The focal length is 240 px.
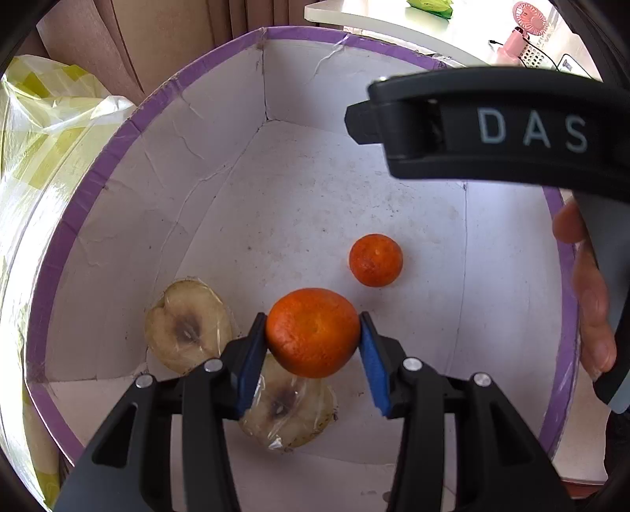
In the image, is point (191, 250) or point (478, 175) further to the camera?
point (191, 250)

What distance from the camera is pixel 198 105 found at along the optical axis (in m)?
0.133

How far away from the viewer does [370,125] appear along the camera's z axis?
0.285ft

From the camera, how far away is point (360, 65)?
165 millimetres

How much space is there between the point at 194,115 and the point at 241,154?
8.7cm

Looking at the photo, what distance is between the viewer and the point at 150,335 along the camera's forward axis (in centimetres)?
12.8

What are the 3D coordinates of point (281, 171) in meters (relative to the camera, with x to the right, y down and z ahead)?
(-0.031, -0.083, 0.216)

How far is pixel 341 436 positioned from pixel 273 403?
65 millimetres

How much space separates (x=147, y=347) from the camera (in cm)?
14.9

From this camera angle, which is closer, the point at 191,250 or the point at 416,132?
the point at 416,132

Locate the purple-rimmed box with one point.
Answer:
[99,169]

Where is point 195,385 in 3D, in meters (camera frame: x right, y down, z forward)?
(-0.038, 0.040, 0.063)

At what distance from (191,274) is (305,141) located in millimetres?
170

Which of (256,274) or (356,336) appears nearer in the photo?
(356,336)

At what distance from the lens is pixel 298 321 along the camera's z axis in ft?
0.327

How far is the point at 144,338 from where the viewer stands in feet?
0.474

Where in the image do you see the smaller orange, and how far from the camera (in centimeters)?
[376,260], 15.5 centimeters

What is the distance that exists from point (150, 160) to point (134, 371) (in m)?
0.152

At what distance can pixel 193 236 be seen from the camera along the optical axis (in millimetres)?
187
